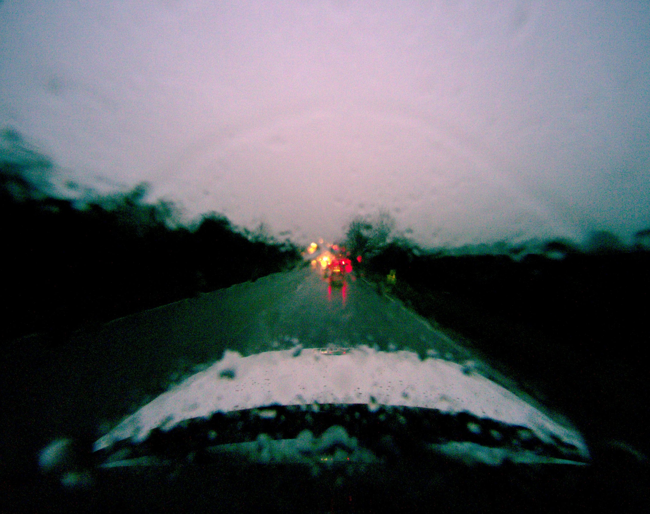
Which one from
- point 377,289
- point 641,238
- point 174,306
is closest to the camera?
point 641,238

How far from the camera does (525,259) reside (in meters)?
8.33

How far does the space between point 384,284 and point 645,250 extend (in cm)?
838

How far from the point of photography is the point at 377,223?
112 feet

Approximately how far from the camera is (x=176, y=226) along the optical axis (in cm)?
1641

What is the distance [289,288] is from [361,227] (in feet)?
121

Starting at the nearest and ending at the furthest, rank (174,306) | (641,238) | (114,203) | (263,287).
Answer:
(641,238) < (174,306) < (263,287) < (114,203)

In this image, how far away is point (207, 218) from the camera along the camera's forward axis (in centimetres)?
2383

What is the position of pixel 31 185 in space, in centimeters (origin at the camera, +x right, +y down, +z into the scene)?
(-1011, -233, 824)

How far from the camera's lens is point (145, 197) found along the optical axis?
14.3 m

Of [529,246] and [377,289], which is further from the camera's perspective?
[377,289]

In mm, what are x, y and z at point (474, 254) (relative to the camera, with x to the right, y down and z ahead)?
(7867, -84, 13206)

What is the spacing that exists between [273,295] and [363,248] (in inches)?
1502

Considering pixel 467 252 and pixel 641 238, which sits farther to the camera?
pixel 467 252

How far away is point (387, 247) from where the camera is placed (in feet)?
89.5

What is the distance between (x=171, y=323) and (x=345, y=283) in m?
13.7

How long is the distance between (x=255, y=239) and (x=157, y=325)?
1210 inches

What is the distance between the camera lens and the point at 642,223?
537 centimetres

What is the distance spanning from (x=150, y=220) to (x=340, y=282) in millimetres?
13255

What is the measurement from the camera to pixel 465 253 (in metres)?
13.7

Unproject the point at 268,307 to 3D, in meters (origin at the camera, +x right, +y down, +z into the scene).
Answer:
(-1.91, 1.60, 7.63)

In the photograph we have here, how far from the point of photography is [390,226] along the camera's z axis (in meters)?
33.3

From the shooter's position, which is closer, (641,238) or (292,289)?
(641,238)
